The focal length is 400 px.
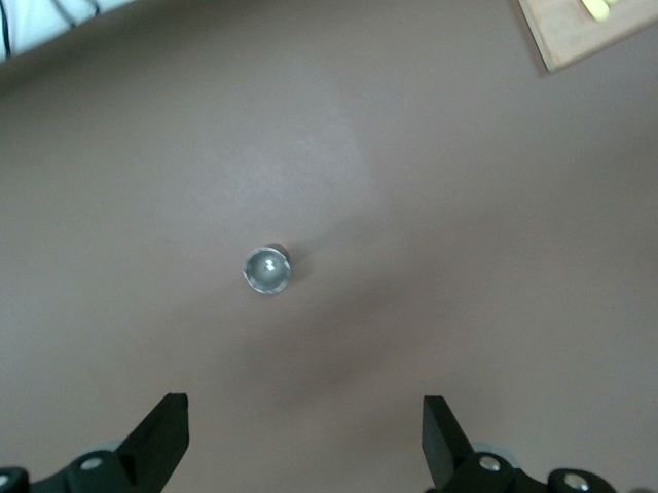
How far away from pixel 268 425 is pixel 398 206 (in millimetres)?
357

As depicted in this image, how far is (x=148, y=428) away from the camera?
0.401 ft

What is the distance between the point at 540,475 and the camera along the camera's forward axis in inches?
23.72

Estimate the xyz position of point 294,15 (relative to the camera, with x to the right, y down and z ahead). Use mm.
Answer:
(-49, -303, 510)

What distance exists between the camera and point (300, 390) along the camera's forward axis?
559 mm

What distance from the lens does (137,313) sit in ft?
1.740

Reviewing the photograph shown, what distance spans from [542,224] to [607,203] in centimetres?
10.1

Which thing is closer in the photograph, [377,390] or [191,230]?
[191,230]

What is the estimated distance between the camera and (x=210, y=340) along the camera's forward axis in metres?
0.542

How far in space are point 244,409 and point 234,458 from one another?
0.075 meters

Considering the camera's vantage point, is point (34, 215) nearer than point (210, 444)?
Yes

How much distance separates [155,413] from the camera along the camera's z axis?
0.129m

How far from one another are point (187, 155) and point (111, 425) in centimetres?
38.3

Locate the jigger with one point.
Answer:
(267, 271)

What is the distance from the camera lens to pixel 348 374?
563 millimetres

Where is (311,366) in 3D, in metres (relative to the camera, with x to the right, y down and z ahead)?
(-0.030, 0.161, 0.557)

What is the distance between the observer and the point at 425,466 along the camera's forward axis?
586 mm
